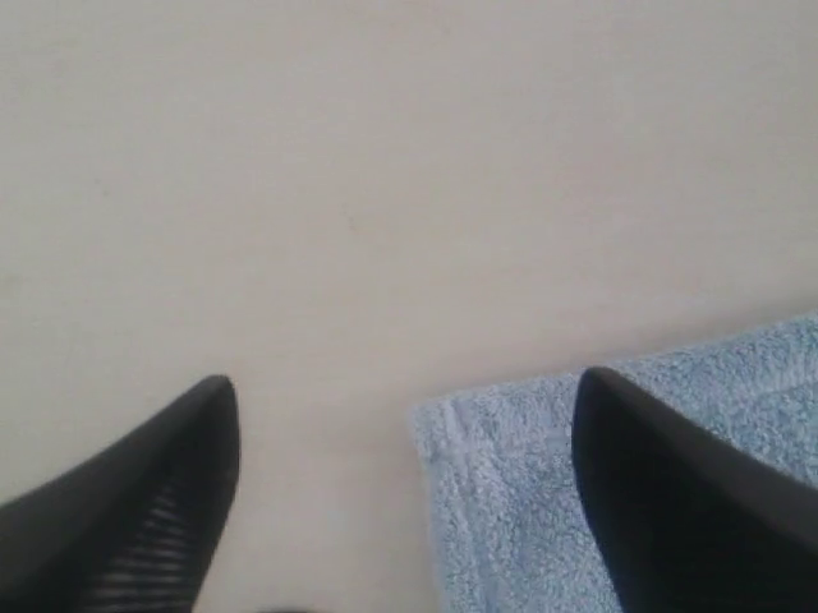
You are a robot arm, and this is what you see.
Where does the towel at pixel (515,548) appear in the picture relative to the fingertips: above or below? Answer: below
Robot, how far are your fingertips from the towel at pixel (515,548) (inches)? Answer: 5.1 inches
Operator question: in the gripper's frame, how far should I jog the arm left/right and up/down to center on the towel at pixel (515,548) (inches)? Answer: right: 1.5 inches; down: 3.8 inches
